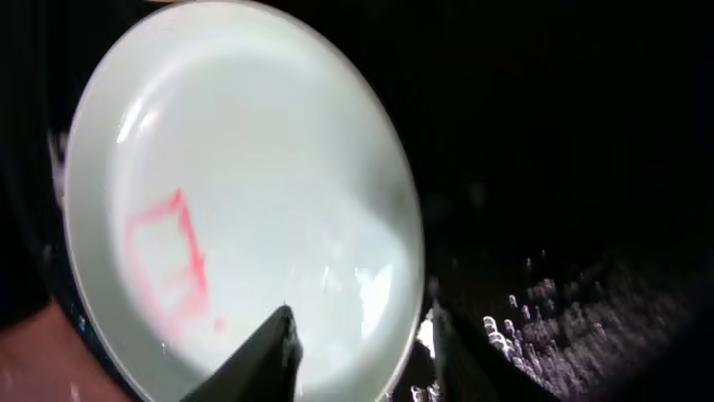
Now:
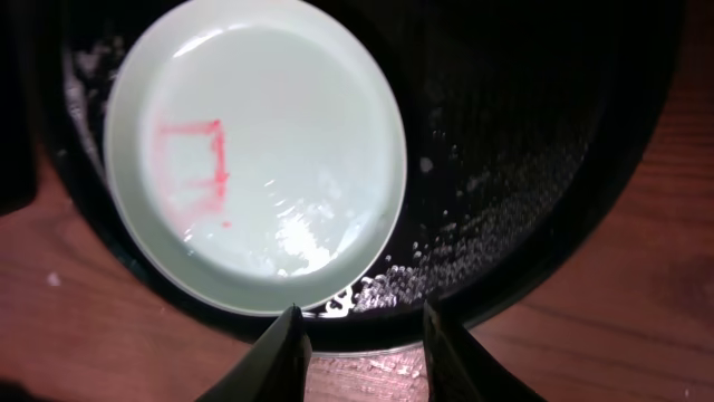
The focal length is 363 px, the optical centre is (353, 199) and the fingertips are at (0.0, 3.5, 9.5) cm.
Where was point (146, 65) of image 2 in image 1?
[96, 148]
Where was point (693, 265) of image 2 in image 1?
out of view
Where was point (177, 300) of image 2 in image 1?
out of view
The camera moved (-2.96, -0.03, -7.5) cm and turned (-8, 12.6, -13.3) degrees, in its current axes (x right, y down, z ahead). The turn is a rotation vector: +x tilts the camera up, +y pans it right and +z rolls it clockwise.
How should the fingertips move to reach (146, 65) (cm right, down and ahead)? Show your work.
Same point in image 1: (96, 148)
Lens distortion: small
Without the rotation = (96, 148) rotated by (8, -12.6, 13.3) degrees = (-33, -8)
Disparity in x = -33 - 146 = -179 px
Pixels from centre = -33 - 353 = -386 px
Depth = (focal length * move right - pixels from centre * move ahead) / disparity = (363 * (-2.96) - (-386) * (-7.5)) / (-179) = (-1074.48 - 2895) / (-179) = -3969.48 / (-179) = 22.2 cm
Right of the camera ~ -12.8 cm
Down from the camera ~ -8.3 cm
From the fingertips = (right, down, depth) - fingertips = (-12.8, -8.3, 22.2) - (0.0, 3.5, 9.5) = (-12.8, -11.8, 12.7) cm
Would the fingertips close on that exact spot? no
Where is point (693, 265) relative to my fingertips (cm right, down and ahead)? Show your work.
Same point in image 1: out of view, so can't triangulate
Depth ~ 19.3 cm
Right of the camera ~ 18.3 cm
Down from the camera ~ 3.5 cm
From the fingertips = (right, down, depth) - fingertips = (18.3, 3.5, 19.3) - (0.0, 3.5, 9.5) = (18.3, 0.0, 9.8) cm
Would the fingertips close on that exact spot? no
